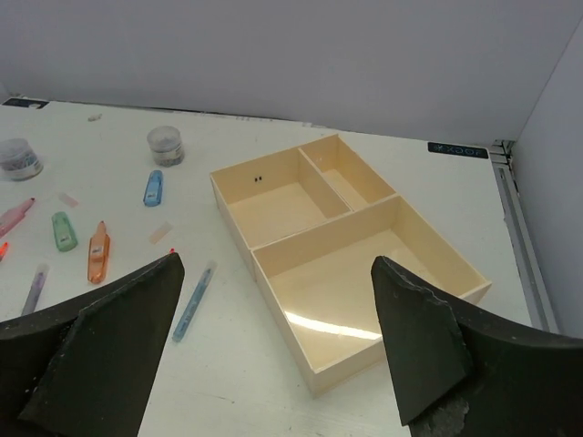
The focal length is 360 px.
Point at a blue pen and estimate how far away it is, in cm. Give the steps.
Pixel: (201, 287)
Edge pixels: (175, 341), (213, 262)
Size in the image = sqrt((213 - 175)^2 + (341 - 262)^2) = 88 px
True size: about 12.0 cm
Distance from the camera = focal length * true size / size in the image = 360 * 12.0 / 88 = 49.1 cm
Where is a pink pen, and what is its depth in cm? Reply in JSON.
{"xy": [13, 216], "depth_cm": 57.3}
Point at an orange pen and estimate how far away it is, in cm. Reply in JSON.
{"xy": [100, 240], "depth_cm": 53.1}
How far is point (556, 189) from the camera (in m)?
0.534
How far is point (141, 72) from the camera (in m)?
0.786
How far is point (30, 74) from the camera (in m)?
0.854
